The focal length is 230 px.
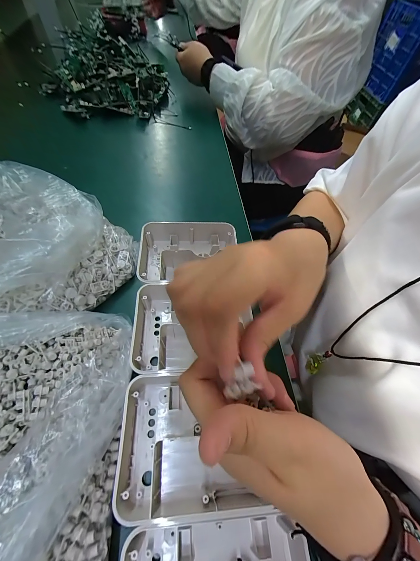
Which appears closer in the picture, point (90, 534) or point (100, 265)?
point (90, 534)

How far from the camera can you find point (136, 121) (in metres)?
0.518

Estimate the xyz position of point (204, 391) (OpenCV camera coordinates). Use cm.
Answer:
(-0.3, 6.1, 12.3)

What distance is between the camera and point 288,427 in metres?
0.102

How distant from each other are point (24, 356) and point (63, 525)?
12.9 centimetres

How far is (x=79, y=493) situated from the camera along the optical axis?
0.516ft

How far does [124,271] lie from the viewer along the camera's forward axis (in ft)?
0.957

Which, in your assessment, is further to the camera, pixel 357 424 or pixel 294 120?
pixel 294 120

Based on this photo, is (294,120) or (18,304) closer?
(18,304)

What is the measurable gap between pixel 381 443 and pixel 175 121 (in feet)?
2.145

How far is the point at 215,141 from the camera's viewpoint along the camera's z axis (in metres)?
0.499

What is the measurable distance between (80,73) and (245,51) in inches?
15.22

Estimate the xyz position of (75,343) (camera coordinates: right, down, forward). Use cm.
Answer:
(-13.0, 6.1, 21.8)

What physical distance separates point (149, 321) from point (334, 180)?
0.883 feet

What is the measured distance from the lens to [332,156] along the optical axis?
0.623 meters

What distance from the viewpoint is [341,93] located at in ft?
1.527

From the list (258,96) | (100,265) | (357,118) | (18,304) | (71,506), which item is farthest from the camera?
(357,118)

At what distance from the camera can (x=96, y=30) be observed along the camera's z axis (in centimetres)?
76.9

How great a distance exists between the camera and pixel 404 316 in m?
0.149

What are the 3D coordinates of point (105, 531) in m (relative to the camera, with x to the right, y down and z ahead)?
(-0.077, 0.185, 0.166)

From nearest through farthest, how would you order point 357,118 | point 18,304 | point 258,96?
point 18,304 → point 258,96 → point 357,118

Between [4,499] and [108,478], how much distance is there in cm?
7.0

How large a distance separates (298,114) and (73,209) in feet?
1.582
